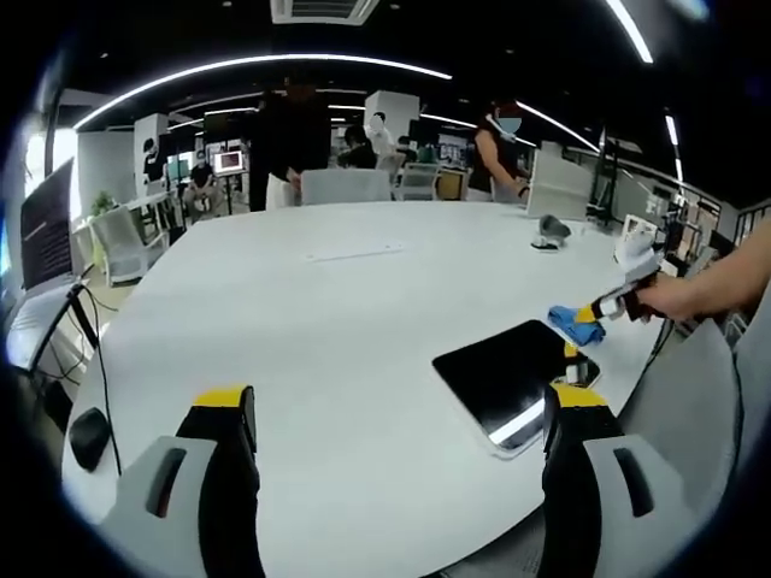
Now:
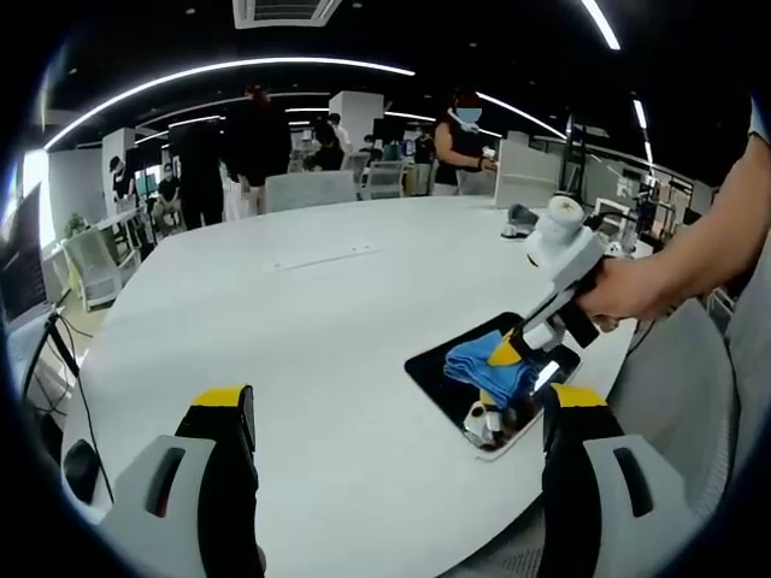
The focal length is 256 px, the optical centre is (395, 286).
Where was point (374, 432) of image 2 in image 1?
[397, 423]
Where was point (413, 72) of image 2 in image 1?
[451, 76]
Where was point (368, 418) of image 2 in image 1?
[392, 409]
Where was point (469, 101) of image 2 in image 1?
[510, 111]
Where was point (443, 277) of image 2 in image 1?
[474, 281]
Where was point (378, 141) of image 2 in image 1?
[413, 143]
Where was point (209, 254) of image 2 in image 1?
[241, 241]
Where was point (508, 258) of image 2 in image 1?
[538, 268]
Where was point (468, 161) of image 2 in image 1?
[504, 170]
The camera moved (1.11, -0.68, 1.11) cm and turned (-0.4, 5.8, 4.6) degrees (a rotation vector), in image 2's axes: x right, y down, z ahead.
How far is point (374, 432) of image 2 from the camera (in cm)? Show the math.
Match in image 1: (397, 423)
Lens distortion: too large to triangulate
Estimated depth ~ 23.3 cm
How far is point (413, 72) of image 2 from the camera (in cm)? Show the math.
Match in image 1: (451, 76)
Lens distortion: too large to triangulate
Estimated depth ~ 371.9 cm
